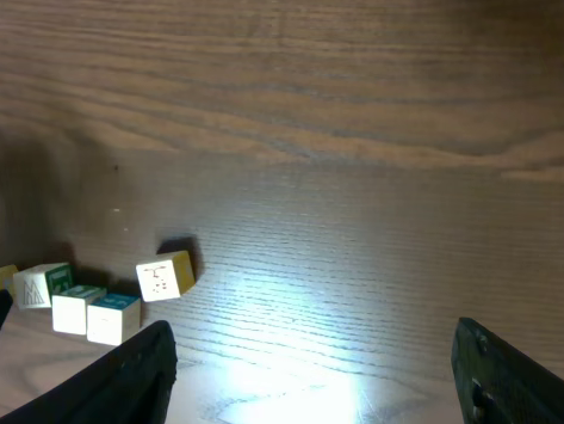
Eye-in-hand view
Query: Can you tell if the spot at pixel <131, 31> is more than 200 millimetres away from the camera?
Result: yep
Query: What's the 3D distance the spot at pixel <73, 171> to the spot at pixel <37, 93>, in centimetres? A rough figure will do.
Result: Straight line: 7 centimetres.
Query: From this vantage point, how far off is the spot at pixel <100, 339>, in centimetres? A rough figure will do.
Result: It's roughly 32 centimetres from the lens.
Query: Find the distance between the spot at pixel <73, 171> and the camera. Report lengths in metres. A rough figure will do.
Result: Maybe 0.34 metres.
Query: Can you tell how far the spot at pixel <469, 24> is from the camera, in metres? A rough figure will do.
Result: Depth: 0.26 metres.
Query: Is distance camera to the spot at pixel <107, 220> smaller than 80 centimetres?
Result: yep
